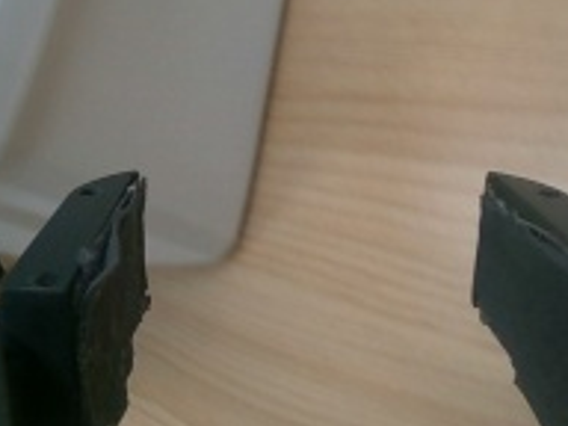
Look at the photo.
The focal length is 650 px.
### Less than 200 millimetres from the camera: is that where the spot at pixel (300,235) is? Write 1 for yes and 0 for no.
0

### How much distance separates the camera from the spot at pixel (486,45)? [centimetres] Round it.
23

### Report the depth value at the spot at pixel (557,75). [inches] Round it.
8

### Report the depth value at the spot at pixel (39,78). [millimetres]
182

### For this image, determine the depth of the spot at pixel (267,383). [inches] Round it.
9

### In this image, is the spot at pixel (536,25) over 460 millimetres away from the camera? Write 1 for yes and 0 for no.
0

